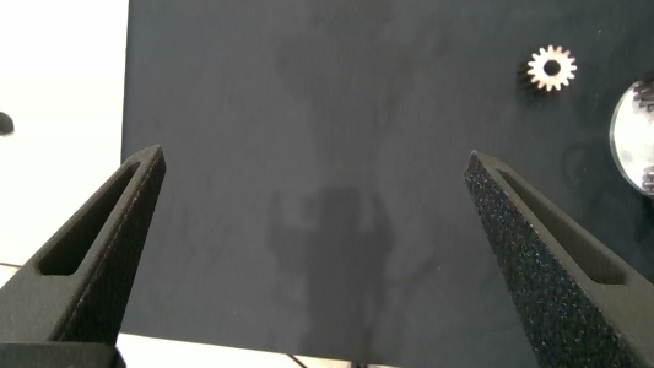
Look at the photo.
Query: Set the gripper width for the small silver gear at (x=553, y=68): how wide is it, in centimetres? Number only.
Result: 4.0
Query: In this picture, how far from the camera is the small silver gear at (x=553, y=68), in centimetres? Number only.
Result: 37.5
